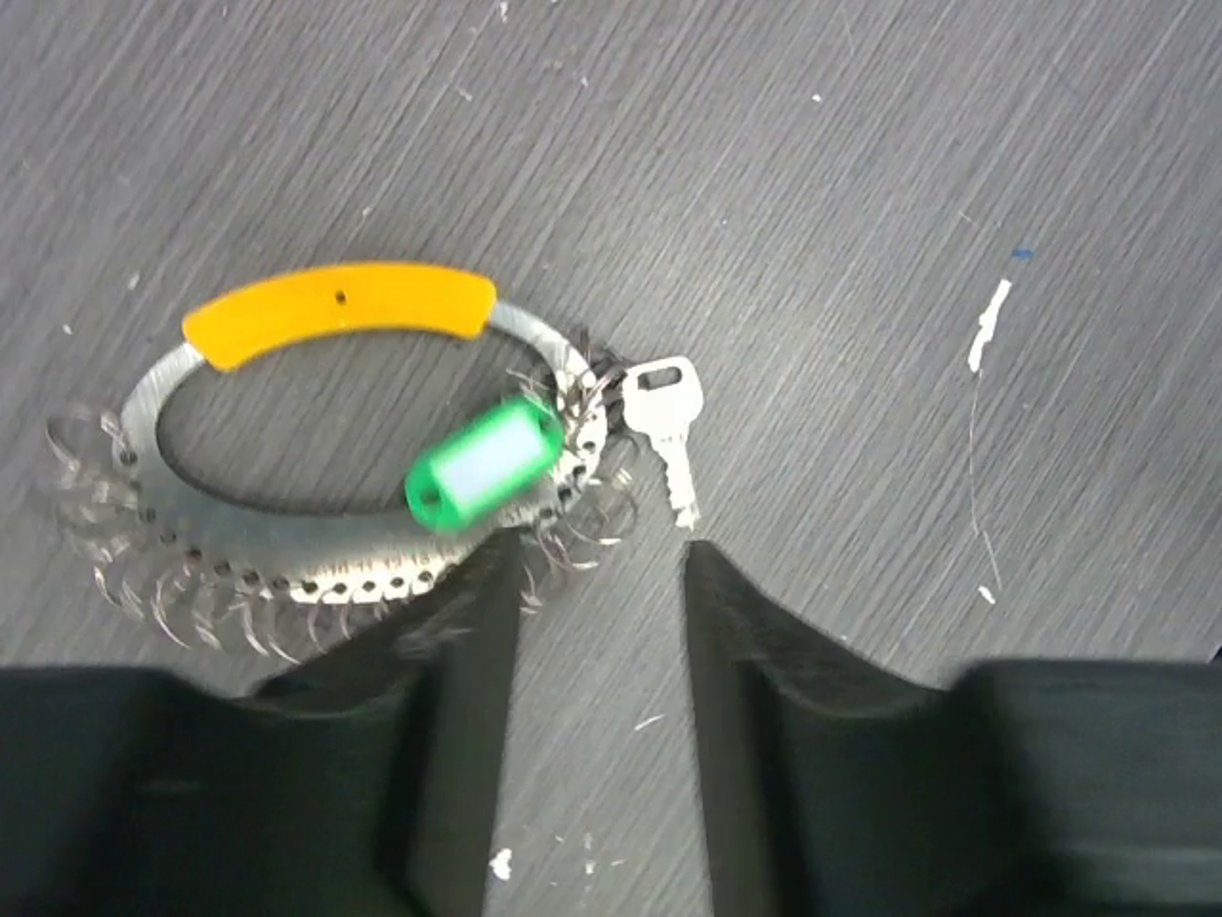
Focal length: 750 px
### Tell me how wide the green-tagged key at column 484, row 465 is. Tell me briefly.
About 2.4 cm across.

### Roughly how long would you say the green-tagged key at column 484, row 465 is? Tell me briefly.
Somewhere around 4.9 cm.

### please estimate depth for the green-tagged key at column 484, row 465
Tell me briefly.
Depth: 20.0 cm.

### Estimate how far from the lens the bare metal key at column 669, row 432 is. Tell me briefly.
Estimated at 22.8 cm.

